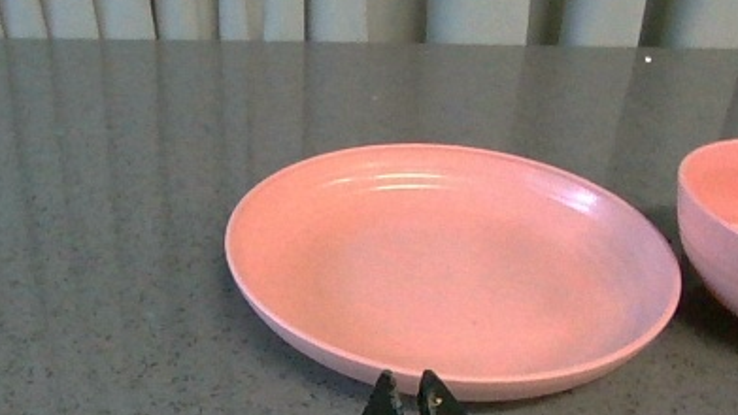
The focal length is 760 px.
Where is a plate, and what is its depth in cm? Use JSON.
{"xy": [455, 257], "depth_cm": 36.2}
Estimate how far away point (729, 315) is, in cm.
33.4
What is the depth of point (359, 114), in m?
0.55
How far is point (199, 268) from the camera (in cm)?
35.9
